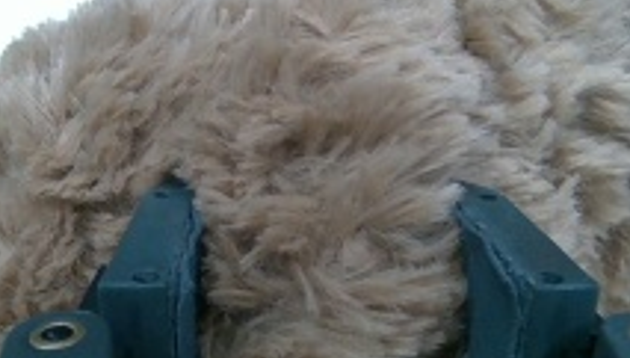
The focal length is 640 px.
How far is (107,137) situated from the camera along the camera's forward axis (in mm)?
89

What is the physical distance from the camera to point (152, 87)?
0.090 m

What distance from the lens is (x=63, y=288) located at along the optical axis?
0.085 m

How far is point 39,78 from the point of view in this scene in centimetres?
9.5

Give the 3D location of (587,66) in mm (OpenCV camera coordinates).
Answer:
(42, -17, 103)

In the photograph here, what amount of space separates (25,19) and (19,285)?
0.678 ft

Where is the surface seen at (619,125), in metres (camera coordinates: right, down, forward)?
(0.047, -0.008, 0.103)

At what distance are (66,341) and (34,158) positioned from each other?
38 mm

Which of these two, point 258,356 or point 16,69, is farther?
point 16,69

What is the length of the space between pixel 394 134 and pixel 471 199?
13mm

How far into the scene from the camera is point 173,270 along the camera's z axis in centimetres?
7.1

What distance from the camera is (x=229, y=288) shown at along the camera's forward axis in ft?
0.262

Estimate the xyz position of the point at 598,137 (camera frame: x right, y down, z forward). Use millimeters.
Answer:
(44, -6, 103)

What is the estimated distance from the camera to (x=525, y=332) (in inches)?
2.76

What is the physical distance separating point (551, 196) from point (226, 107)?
1.95 inches

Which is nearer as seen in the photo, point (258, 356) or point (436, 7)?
point (258, 356)

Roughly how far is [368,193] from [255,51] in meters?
0.026

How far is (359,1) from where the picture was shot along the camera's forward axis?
0.321ft

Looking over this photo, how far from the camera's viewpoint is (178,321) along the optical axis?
0.232ft

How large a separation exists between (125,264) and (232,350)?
18 mm
